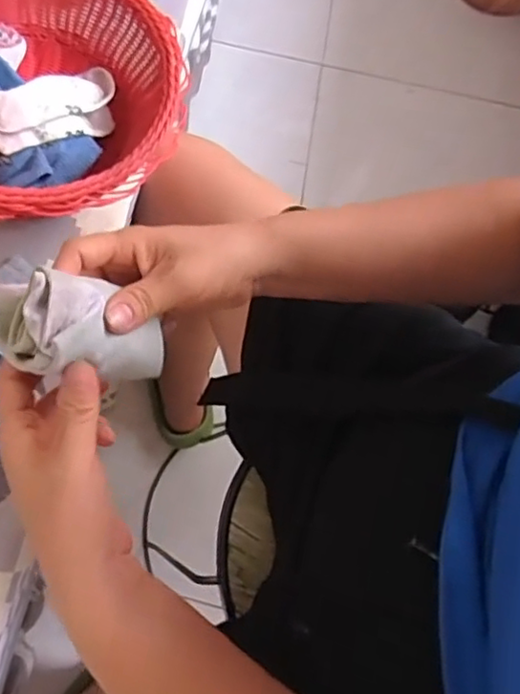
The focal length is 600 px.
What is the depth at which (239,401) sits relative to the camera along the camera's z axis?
1.750 feet

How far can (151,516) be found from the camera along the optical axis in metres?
0.938

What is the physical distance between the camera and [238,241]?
0.368 metres

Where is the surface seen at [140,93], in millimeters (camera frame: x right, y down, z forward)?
(-121, -256, 559)

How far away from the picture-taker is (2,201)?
1.417 ft

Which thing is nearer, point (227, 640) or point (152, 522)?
point (227, 640)

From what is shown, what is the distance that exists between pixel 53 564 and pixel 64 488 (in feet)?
0.123

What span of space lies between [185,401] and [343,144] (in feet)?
2.287

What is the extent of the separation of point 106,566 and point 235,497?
254 mm

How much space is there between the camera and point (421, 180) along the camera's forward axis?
138.3 cm

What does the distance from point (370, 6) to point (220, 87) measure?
16.83 inches

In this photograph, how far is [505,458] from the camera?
396 mm

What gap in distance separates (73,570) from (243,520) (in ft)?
0.874

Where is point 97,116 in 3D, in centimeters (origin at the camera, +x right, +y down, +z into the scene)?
(-15.9, -22.4, 53.1)

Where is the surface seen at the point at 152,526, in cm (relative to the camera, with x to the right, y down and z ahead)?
(-17.5, 25.8, 92.8)

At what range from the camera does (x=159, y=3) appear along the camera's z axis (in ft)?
2.071

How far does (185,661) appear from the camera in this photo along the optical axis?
0.328 meters

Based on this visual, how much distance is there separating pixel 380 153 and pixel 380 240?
99.7 centimetres

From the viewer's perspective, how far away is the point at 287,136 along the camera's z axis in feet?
4.154
